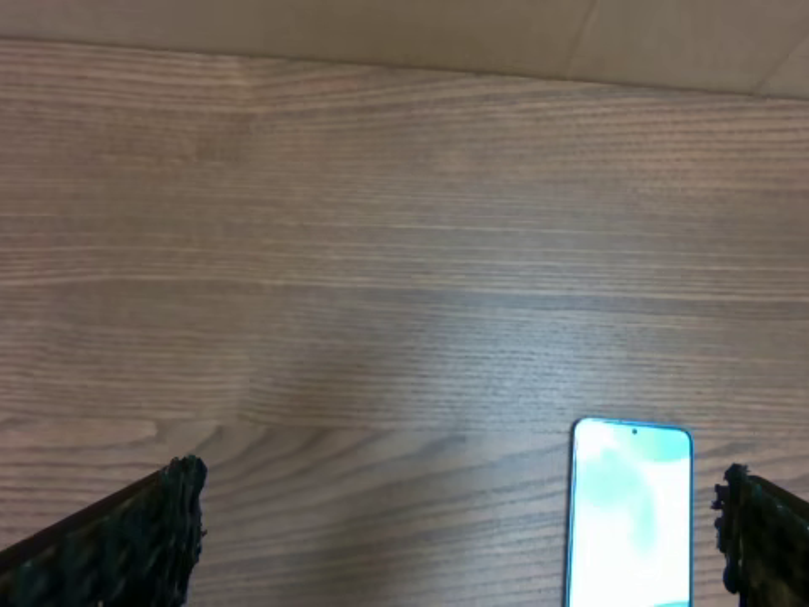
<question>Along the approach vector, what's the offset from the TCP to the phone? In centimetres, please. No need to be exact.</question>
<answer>19</answer>
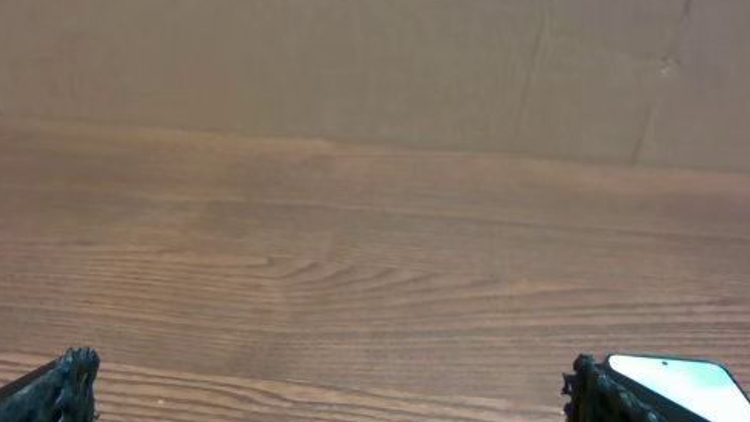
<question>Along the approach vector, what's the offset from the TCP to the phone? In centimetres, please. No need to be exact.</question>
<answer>15</answer>
